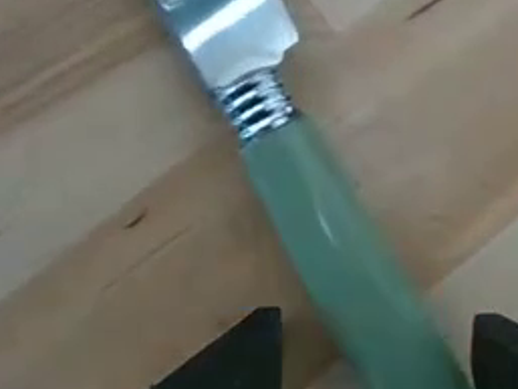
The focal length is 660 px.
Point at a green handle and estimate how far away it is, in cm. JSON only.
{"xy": [361, 289], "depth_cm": 10.3}
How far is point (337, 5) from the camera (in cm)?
10.7
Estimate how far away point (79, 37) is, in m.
0.101
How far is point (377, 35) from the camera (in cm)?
10.9
